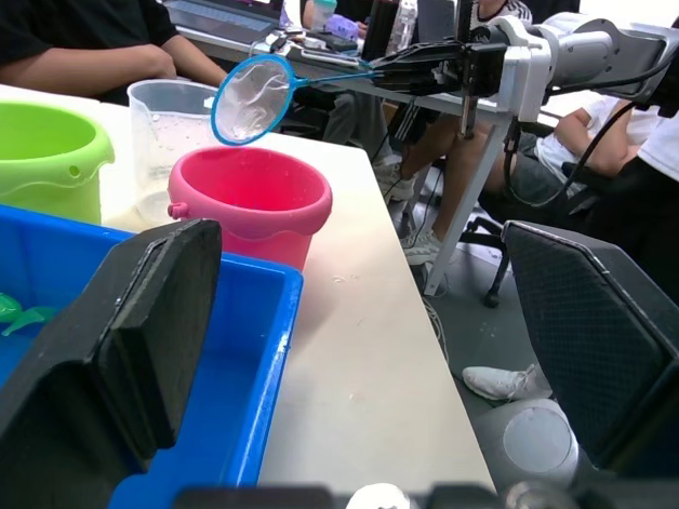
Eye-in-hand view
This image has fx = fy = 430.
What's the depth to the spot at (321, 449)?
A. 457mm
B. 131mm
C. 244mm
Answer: C.
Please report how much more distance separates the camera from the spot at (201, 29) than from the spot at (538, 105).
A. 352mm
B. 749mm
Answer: B.
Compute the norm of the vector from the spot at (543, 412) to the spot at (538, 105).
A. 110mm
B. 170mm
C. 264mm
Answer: C.
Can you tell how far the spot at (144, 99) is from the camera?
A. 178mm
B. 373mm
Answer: B.
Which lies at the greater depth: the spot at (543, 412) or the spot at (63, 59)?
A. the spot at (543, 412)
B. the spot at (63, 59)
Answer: B.
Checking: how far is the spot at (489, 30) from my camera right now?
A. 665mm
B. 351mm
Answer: B.
